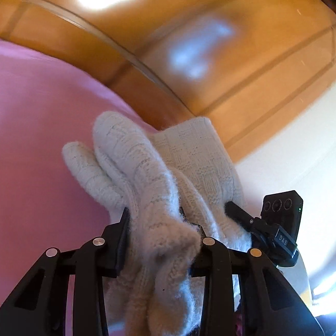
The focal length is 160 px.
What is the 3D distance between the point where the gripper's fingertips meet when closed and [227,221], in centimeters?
8.4

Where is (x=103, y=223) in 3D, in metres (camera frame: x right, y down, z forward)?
(-0.081, 0.071, 0.183)

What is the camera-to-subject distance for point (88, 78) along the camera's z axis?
1.093 ft

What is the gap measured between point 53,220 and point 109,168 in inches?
3.45

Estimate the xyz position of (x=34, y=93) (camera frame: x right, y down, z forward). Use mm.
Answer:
(-218, -128, 176)

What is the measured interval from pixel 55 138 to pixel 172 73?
422mm

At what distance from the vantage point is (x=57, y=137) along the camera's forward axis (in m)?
0.186

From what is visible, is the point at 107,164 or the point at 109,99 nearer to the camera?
the point at 107,164

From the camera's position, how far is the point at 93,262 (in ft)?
0.193

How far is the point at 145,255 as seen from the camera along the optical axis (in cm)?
7.7

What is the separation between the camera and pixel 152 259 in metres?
0.076

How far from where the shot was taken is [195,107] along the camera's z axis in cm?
61.8

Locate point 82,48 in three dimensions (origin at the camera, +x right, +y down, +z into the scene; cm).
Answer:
(-21.4, -31.9, 28.7)

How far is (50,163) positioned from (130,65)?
0.375 meters

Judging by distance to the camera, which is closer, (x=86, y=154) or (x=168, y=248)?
(x=168, y=248)

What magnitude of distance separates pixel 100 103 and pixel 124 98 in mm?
145

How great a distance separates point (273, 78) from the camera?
0.560 metres

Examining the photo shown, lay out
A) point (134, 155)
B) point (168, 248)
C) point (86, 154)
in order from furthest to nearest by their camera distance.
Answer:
point (86, 154), point (134, 155), point (168, 248)

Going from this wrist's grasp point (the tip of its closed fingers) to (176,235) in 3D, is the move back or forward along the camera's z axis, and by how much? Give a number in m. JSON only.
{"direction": "back", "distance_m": 0.051}

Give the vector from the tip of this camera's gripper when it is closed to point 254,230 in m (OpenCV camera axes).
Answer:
(0.116, 0.034, 0.028)

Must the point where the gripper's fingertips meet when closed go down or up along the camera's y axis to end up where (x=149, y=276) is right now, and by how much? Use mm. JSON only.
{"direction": "down", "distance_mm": 27}

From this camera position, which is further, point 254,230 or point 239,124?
point 239,124

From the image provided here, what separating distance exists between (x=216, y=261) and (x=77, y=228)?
150mm

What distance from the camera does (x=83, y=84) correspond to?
313mm

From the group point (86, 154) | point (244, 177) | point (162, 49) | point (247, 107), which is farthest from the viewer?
point (244, 177)

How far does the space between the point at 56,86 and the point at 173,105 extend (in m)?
0.429

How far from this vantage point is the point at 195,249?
0.079 m
